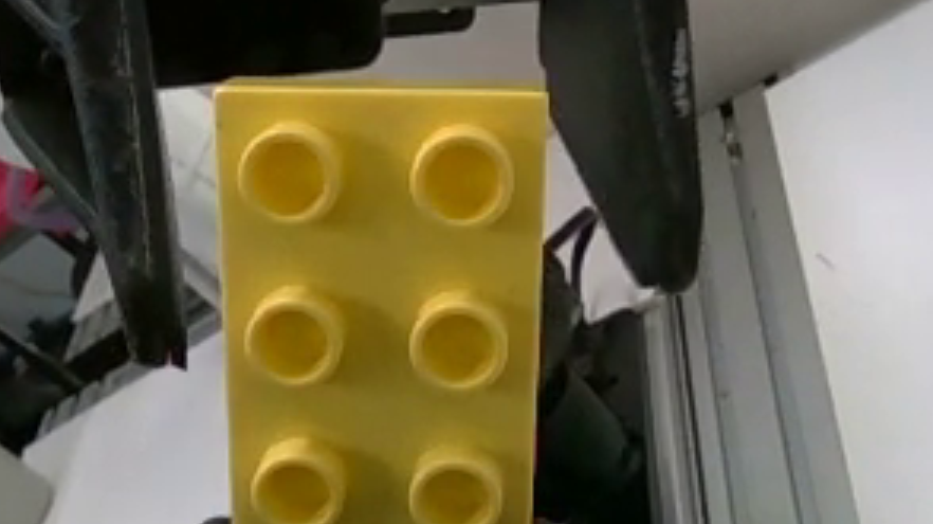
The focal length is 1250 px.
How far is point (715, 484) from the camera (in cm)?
55.1
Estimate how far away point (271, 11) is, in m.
0.195
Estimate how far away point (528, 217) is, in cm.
11.7
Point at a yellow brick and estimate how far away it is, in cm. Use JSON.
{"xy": [382, 208], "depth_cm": 11.8}
